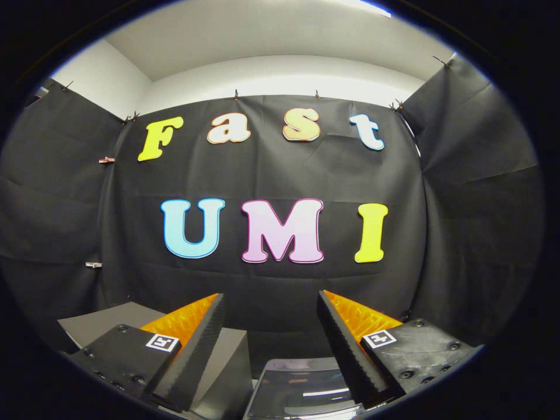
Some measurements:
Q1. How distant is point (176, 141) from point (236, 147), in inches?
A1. 13.7 inches

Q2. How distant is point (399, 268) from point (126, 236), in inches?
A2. 55.4 inches

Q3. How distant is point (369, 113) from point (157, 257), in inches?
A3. 58.6 inches

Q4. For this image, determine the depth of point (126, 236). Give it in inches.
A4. 29.3 inches

